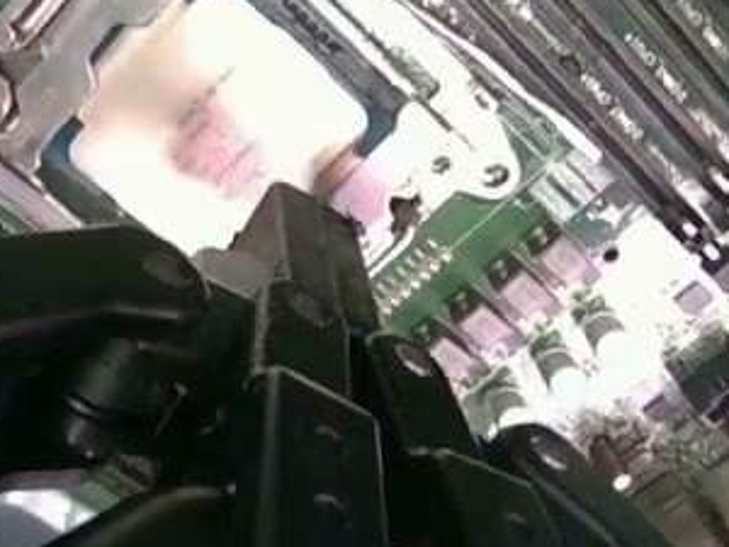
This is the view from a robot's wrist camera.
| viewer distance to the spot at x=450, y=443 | 4.4 in. |
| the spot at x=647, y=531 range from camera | 4.6 in. |
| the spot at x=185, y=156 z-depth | 6.8 in. |
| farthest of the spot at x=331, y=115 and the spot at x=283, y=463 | The spot at x=331, y=115. |
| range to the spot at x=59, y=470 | 4.0 in. |
